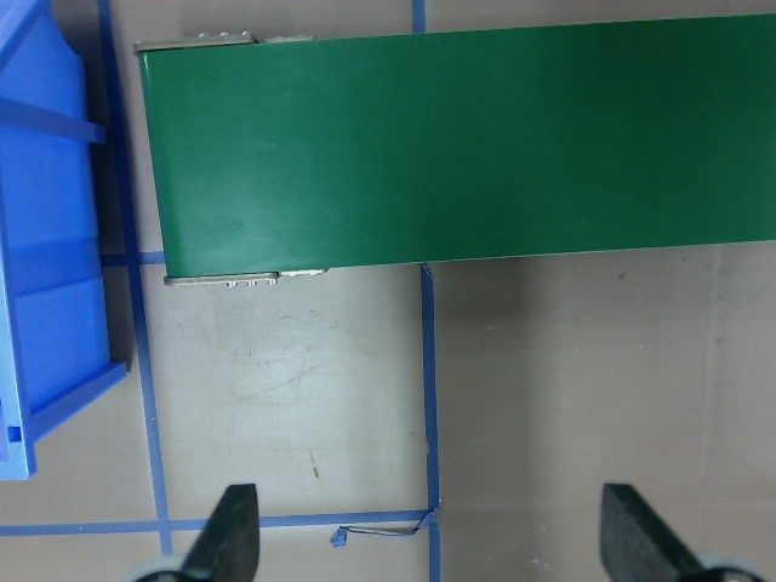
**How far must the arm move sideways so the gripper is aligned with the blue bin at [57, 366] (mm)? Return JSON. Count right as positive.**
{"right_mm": -247}

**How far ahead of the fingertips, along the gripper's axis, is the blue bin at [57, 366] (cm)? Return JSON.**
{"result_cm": 22.8}

